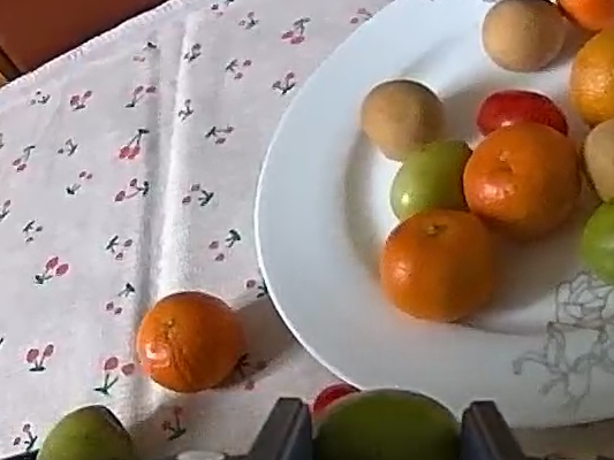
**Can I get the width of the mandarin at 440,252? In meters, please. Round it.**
0.03

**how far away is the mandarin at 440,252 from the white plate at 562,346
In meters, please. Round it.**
0.04

